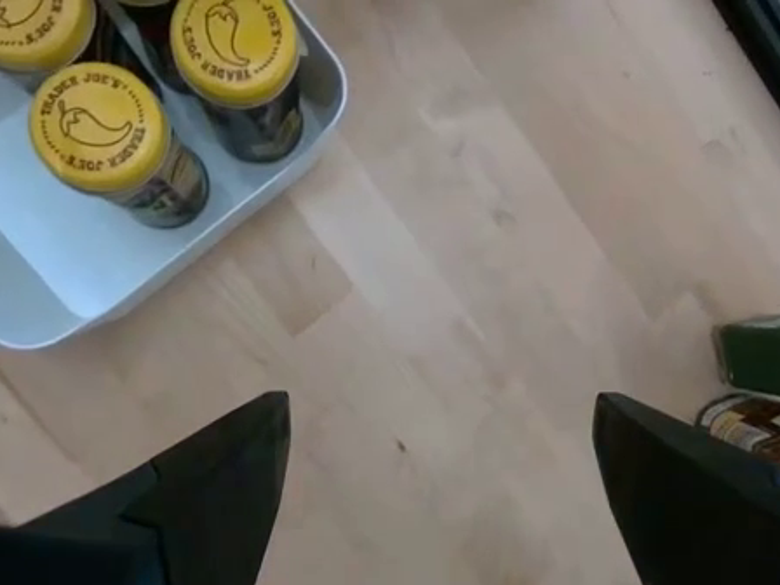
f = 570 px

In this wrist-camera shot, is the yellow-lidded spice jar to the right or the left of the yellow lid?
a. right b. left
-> a
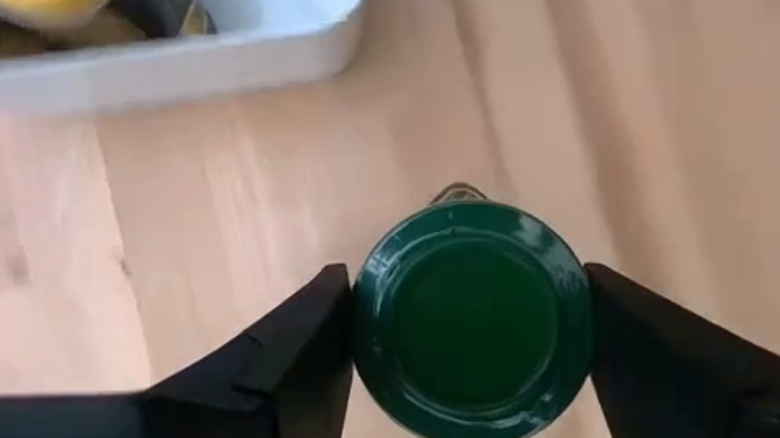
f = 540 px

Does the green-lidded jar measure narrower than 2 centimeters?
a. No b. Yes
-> a
